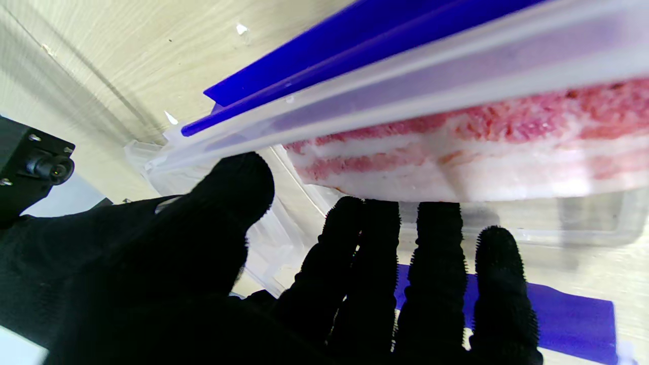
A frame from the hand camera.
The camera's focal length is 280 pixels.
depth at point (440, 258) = 10.7 centimeters.
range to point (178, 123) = 21.6 centimeters.
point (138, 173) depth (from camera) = 33.6 centimeters.
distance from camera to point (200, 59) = 15.6 centimeters.
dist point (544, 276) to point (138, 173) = 40.4 centimeters.
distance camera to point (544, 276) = 15.2 centimeters.
